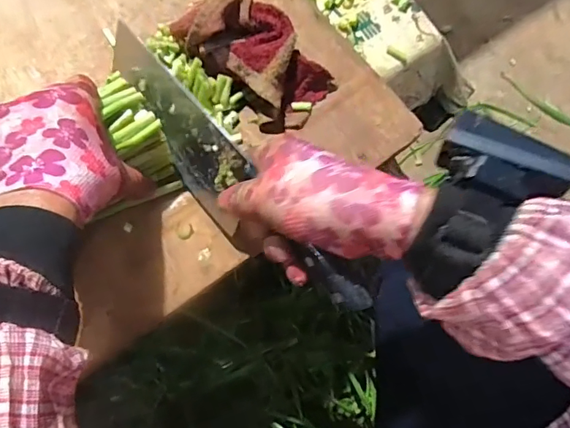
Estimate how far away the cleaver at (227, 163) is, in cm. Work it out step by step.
Endpoints: (115, 30), (365, 311)
Physical span ~ 29.4 cm
Span in the image = sqrt((365 - 115)**2 + (311 - 30)**2) = 376 px
Focal length ~ 470 px
Distance = focal length * physical span / span in the image = 470 * 29.4 / 376 = 36.8 cm
